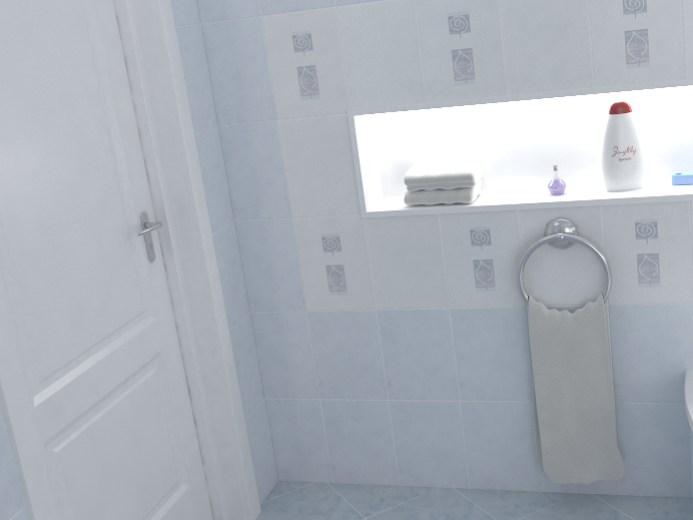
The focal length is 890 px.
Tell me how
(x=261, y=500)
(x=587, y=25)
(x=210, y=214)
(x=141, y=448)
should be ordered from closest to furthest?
(x=587, y=25), (x=141, y=448), (x=210, y=214), (x=261, y=500)

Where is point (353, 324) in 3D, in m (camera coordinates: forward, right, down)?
(3.05, 0.02, 0.22)

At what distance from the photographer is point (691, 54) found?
2.45 metres

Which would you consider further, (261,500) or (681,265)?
(261,500)

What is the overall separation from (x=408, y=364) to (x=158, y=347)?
83 centimetres

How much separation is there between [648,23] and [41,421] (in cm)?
195

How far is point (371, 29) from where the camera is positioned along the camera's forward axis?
2717 mm

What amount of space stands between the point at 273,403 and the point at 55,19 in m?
1.53

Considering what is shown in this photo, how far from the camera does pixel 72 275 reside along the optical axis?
2418 millimetres

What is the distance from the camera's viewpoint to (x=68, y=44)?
95.6 inches

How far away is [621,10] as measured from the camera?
2473 millimetres

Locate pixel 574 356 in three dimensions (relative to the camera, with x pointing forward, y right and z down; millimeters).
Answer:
(2761, 712, 300)

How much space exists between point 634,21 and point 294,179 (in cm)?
117

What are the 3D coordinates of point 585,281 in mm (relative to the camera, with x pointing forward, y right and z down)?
(2746, 745, 66)

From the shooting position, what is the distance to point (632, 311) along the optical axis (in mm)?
2726

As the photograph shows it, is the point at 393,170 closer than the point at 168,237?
No

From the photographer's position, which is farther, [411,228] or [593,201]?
[411,228]

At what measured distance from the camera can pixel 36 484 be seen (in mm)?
2063

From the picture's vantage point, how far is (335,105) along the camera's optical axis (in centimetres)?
283

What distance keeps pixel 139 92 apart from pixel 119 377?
0.85 metres

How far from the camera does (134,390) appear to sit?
2.68m

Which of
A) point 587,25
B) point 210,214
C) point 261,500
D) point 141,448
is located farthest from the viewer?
point 261,500

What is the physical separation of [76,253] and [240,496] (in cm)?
110
